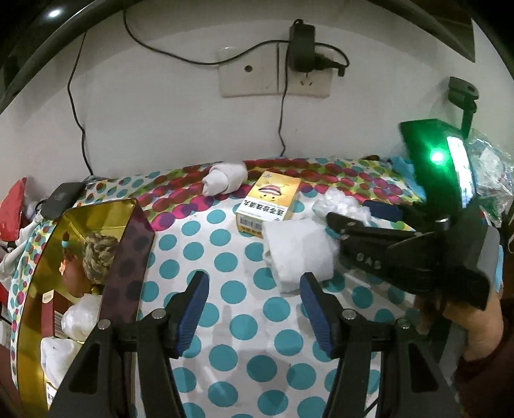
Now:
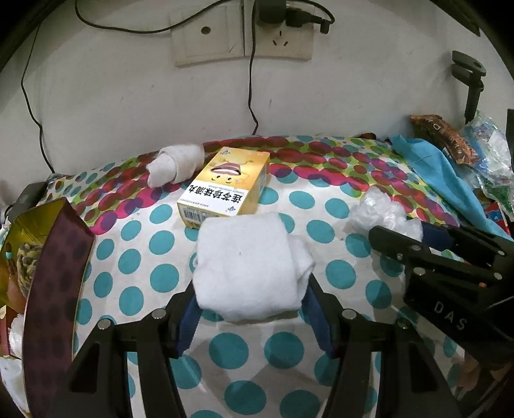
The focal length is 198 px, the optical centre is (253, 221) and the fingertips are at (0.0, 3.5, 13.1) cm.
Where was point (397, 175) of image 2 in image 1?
[394, 191]
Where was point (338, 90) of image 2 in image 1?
[349, 121]
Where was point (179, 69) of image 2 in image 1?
[224, 99]
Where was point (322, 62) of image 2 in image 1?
[337, 98]
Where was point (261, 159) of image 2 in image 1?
[294, 183]
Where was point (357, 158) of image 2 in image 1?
[362, 177]
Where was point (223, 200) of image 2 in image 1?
[271, 213]
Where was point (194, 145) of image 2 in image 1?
[240, 164]
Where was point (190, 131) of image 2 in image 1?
[229, 149]
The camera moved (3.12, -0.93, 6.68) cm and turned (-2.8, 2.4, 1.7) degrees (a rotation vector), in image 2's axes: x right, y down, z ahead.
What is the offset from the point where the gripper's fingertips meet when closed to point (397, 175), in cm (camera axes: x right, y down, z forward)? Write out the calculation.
Same point in image 1: (394, 191)
Lens distortion: too large to triangulate
Depth by eye: about 20.6 cm
Right of the camera: about 19.1 cm
Down from the camera: about -6.1 cm
Offset = (right, down, depth) - fingertips = (19.1, -6.1, 20.6) - (0.0, 3.5, 13.1) = (19.1, -9.6, 7.5) cm
If I closed now, would that point be between the fingertips? no
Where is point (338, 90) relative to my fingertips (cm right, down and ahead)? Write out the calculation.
Same point in image 1: (349, 121)
Lens distortion: too large to triangulate
Depth by eye: about 21.5 cm
Right of the camera: about 12.0 cm
Down from the camera: about -18.4 cm
Offset = (right, down, depth) - fingertips = (12.0, -18.4, 21.5) - (0.0, 3.5, 13.1) = (12.0, -21.9, 8.4) cm
If I closed now, would that point be between the fingertips? no
